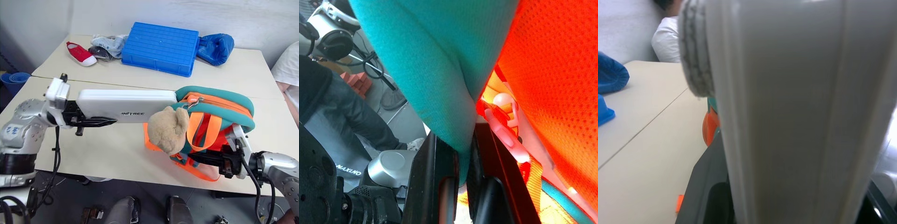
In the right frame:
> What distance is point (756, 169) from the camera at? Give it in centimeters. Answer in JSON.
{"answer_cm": 6.0}
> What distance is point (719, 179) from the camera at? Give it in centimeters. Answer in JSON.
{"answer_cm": 6.2}
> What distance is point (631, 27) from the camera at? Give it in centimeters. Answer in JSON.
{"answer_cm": 78.2}
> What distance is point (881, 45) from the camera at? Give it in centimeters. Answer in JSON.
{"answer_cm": 4.6}
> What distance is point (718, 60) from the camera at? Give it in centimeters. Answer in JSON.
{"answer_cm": 5.3}
